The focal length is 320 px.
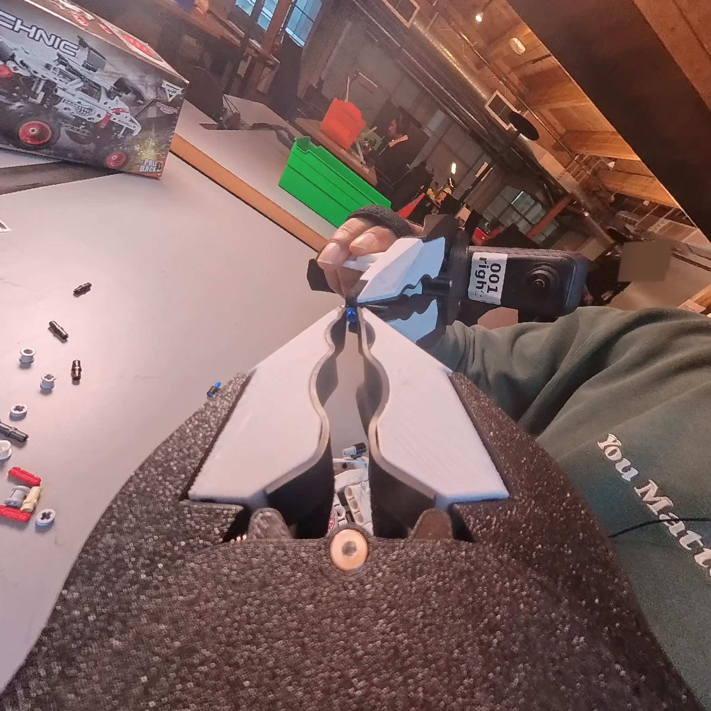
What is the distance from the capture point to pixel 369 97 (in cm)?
469.6

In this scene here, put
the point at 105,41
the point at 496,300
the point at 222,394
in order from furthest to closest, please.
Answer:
the point at 105,41 > the point at 496,300 > the point at 222,394

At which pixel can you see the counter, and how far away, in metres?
(161, 278), 0.357 metres

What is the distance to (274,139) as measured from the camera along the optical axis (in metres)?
1.045

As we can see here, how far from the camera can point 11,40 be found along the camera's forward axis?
29.0 centimetres

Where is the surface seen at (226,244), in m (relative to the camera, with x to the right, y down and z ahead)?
(-0.194, -0.171, 0.487)

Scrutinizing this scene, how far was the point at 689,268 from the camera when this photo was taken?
450.2 cm

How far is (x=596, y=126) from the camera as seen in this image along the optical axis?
4.836 metres

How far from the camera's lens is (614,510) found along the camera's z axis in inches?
10.67

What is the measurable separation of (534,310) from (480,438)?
0.195 meters

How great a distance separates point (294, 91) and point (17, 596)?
12.025ft

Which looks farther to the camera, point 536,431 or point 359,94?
point 359,94

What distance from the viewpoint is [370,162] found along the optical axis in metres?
3.374

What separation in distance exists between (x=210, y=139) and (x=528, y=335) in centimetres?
72.3

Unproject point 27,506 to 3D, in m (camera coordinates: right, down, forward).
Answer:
(-0.174, 0.079, 0.176)

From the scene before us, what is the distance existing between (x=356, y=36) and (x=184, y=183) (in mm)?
5881

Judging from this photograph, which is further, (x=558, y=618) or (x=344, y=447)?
(x=344, y=447)

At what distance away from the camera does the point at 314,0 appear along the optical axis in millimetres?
4226
